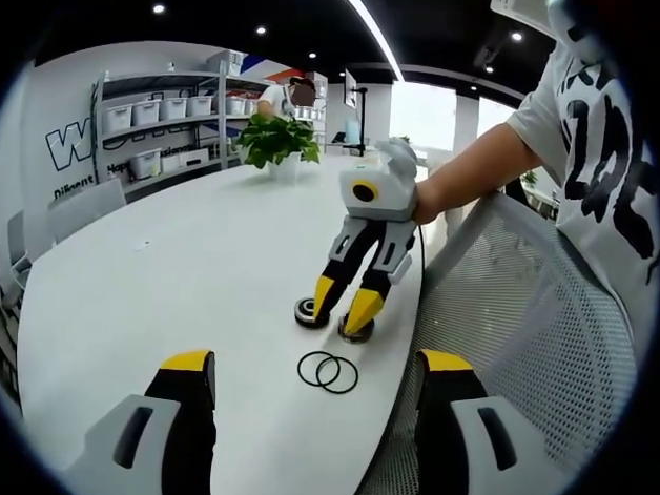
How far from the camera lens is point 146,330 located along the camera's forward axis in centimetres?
21.9

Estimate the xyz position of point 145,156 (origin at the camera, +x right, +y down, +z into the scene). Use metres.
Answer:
(-1.797, -0.915, 1.484)

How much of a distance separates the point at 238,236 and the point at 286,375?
1.126 ft

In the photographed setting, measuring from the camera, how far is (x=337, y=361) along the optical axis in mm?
219

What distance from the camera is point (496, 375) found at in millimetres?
131

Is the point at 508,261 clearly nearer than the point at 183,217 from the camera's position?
Yes

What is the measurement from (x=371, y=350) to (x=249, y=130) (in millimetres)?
907

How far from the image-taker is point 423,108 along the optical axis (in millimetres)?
4259

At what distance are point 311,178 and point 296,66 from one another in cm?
445.3

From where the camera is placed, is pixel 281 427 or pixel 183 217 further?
pixel 183 217

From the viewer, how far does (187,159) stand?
80.03 inches

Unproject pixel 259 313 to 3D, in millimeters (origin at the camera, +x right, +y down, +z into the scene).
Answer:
(-94, 87, 275)

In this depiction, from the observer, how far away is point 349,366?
0.21m

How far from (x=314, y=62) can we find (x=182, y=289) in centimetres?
556.8

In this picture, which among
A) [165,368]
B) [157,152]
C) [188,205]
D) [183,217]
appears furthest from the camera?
[157,152]

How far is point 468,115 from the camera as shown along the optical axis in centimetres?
384.4

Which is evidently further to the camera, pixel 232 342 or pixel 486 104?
pixel 486 104

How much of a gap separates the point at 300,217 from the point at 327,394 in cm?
44.8

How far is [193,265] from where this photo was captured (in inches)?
14.22

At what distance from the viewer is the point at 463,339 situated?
0.20m

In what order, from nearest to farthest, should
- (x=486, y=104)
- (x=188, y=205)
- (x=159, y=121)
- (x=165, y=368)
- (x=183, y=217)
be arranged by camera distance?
(x=165, y=368), (x=183, y=217), (x=188, y=205), (x=159, y=121), (x=486, y=104)

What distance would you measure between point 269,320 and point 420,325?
0.721ft

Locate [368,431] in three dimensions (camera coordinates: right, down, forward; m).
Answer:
(0.036, 0.166, 0.149)
